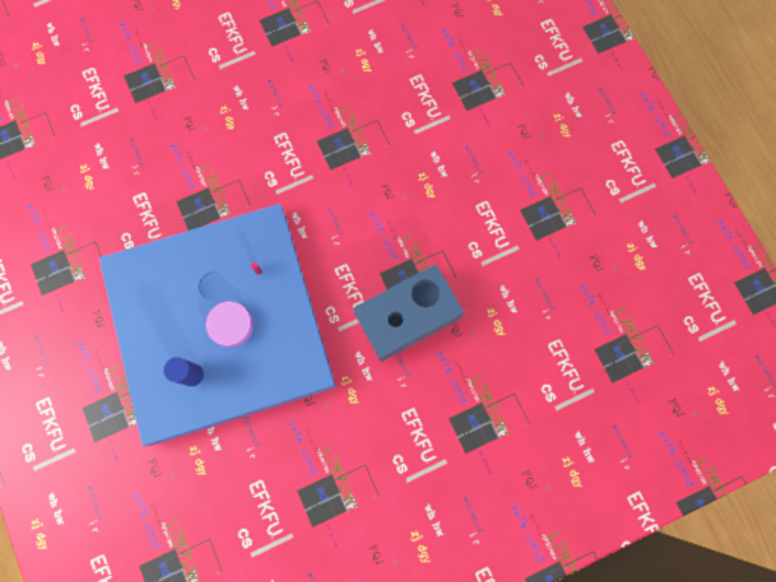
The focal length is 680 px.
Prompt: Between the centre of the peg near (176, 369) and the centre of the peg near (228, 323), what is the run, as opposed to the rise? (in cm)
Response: 6

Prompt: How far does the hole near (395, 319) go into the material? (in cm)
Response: 2

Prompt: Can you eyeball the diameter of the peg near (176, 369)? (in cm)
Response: 2

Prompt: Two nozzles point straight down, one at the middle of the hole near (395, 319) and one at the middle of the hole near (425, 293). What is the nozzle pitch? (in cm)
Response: 4

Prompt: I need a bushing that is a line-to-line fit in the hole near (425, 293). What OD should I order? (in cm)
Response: 3

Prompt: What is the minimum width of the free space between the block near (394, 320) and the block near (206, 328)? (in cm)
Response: 4

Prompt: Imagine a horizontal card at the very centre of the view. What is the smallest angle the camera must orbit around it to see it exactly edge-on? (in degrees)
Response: 77

